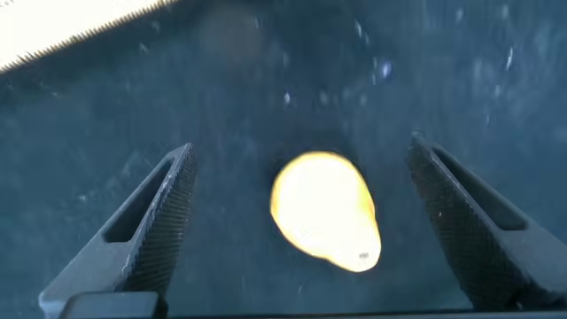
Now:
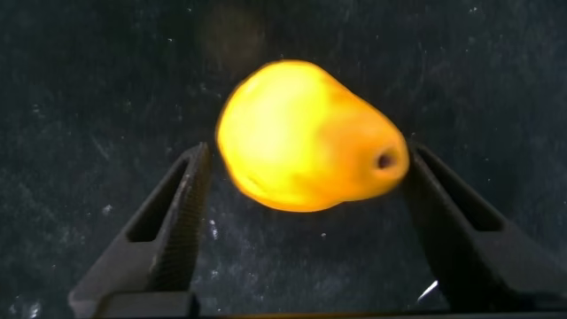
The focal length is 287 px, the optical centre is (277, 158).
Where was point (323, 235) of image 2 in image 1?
out of view
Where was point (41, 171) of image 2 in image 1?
out of view
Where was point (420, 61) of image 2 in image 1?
out of view
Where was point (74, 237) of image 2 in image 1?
[431, 27]
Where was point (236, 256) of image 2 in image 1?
[516, 84]
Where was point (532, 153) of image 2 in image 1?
out of view
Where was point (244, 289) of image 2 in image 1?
[511, 110]
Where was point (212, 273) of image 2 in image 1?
[497, 89]
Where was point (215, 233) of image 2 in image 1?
[511, 61]
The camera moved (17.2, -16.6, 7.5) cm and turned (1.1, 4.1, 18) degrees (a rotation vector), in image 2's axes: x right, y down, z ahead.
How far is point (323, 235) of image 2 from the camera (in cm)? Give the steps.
Same point in image 1: out of view, so can't triangulate
Depth by eye ≈ 17.5 cm
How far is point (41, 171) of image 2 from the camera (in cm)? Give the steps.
Same point in image 1: out of view, so can't triangulate
Depth by eye ≈ 14.4 cm
